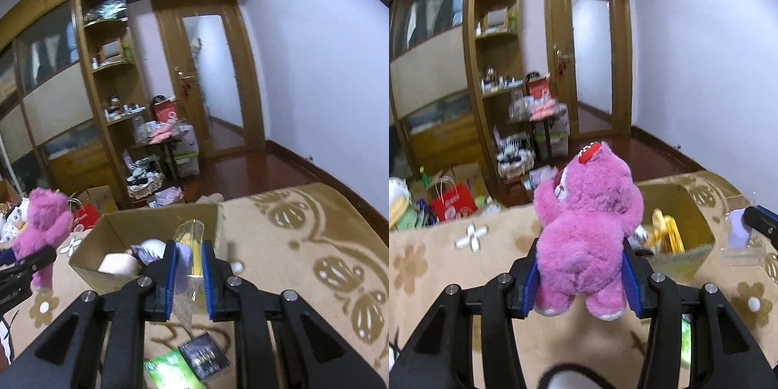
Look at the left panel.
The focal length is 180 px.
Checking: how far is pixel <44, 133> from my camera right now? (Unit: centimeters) 109.1 centimeters
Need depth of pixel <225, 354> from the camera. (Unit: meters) 0.179 meters
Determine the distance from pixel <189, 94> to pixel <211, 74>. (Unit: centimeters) 35.5 centimeters
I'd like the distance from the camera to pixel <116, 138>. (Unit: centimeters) 129.1 centimeters
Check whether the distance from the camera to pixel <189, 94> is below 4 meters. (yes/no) yes
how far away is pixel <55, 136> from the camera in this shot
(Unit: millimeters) 1126 millimeters
